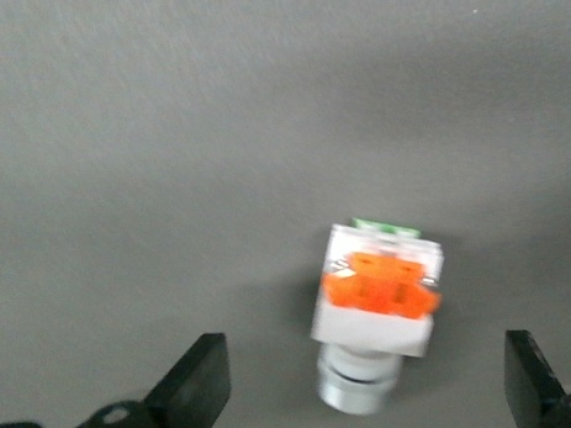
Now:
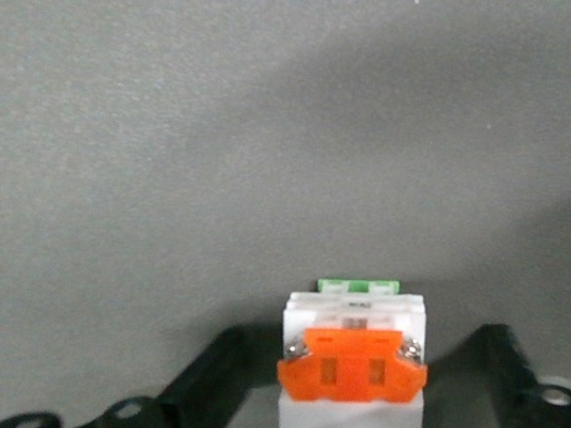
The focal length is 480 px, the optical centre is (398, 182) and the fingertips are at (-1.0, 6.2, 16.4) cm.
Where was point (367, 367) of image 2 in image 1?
[394, 287]
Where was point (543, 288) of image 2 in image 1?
[528, 253]
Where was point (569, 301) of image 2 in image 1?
[547, 267]
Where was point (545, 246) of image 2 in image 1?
[536, 221]
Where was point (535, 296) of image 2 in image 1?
[521, 259]
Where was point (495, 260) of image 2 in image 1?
[495, 226]
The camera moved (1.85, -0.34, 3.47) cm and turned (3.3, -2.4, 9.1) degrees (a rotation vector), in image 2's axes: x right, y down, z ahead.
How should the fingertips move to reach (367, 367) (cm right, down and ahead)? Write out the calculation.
Match in image 1: (394, 287)
Lens distortion: small
With the camera's turn undone = (394, 287) rotated by (-3.3, 2.4, -9.1) degrees = (433, 314)
Disparity in x = 433 - 367 = 66 px
Pixels from centre = 433 - 398 = 35 px
Depth = (focal length · move right - pixels from centre · move ahead) / disparity = (480 · 1.85 - 35 · 3.47) / 66 = (888 - 121.45) / 66 = 766.55 / 66 = 11.6 cm
Right of the camera = (x - centre x) · depth / focal length = (367 - 398) · 11.6 / 480 = -0.7 cm
Down from the camera = (y - centre y) · depth / focal length = (367 - 182) · 11.6 / 480 = 4.5 cm
From the fingertips = (right, down, depth) - fingertips = (-0.7, 4.5, 11.6) - (-1.0, 6.2, 16.4) = (0.3, -1.7, -4.8) cm
Between the fingers? no
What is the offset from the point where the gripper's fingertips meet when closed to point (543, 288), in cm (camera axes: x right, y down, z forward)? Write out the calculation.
Match in image 1: (528, 253)
Lens distortion: small
With the camera's turn undone = (528, 253) rotated by (-3.3, 2.4, -9.1) degrees = (563, 259)
Disparity in y = 259 - 288 = -29 px
Pixels from centre = 259 - 182 = 77 px
Depth = (focal length · move down - pixels from centre · move ahead) / disparity = (480 · (-0.34) - 77 · 3.47) / (-29) = (-163.2 - 267.19) / (-29) = -430.39 / (-29) = 14.8 cm
Right of the camera = (x - centre x) · depth / focal length = (543 - 398) · 14.8 / 480 = 4.5 cm
Down from the camera = (y - centre y) · depth / focal length = (288 - 182) · 14.8 / 480 = 3.3 cm
From the fingertips = (right, down, depth) - fingertips = (4.5, 3.3, 14.8) - (-1.0, 6.2, 16.4) = (5.5, -2.9, -1.6) cm
Between the fingers? no
